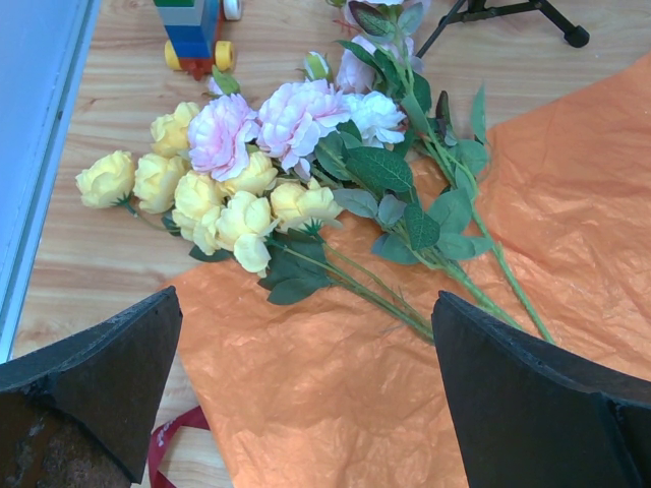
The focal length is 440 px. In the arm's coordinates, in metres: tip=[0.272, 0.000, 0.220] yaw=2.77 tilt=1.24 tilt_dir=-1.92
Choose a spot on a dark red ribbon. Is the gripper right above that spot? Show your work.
Dark red ribbon: at (192, 419)
Where the gripper would land: (318, 362)
Offset right in the picture ≈ -0.095 m
Offset up in the picture ≈ -0.043 m
Picture right, in the arm's axes = (cos(yaw), sin(yaw)) = (cos(2.77), sin(2.77)) = (-0.932, 0.363)
Picture up, in the arm's axes = (-sin(yaw), cos(yaw)) = (-0.363, -0.932)
Move = offset right × picture right + offset up × picture up = -0.095 × (-0.932, 0.363) + (-0.043) × (-0.363, -0.932) = (0.104, 0.006) m
Goal = tip + move = (0.272, 0.000) + (0.104, 0.006) = (0.376, 0.006) m
Length of the move = √(0.104² + 0.006²) = 0.104 m
Lined up (within 0.02 m)? 0.104 ≥ 0.02, so no
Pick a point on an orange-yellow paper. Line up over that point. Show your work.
Orange-yellow paper: at (605, 202)
Where the gripper would land: (318, 362)
Offset right in the picture ≈ 0.244 m
Offset up in the picture ≈ 0.132 m
Picture right, in the arm's axes = (cos(yaw), sin(yaw)) = (cos(2.77), sin(2.77)) = (-0.932, 0.363)
Picture up, in the arm's axes = (-sin(yaw), cos(yaw)) = (-0.363, -0.932)
Move = offset right × picture right + offset up × picture up = 0.244 × (-0.932, 0.363) + 0.132 × (-0.363, -0.932) = (-0.275, -0.034) m
Goal = tip + move = (0.272, 0.000) + (-0.275, -0.034) = (-0.003, -0.034) m
Length of the move = √((-0.275)² + (-0.034)²) = 0.277 m
Lined up before moving (within 0.02 m)? 0.277 ≥ 0.02, so no
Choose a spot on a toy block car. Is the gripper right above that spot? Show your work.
Toy block car: at (195, 45)
Where the gripper would land: (318, 362)
Offset right in the picture ≈ -0.109 m
Offset up in the picture ≈ 0.269 m
Picture right, in the arm's axes = (cos(yaw), sin(yaw)) = (cos(2.77), sin(2.77)) = (-0.932, 0.363)
Picture up, in the arm's axes = (-sin(yaw), cos(yaw)) = (-0.363, -0.932)
Move = offset right × picture right + offset up × picture up = -0.109 × (-0.932, 0.363) + 0.269 × (-0.363, -0.932) = (0.004, -0.290) m
Goal = tip + move = (0.272, 0.000) + (0.004, -0.290) = (0.276, -0.290) m
Length of the move = √(0.004² + (-0.290)²) = 0.290 m
Lined up (within 0.02 m)? 0.290 ≥ 0.02, so no
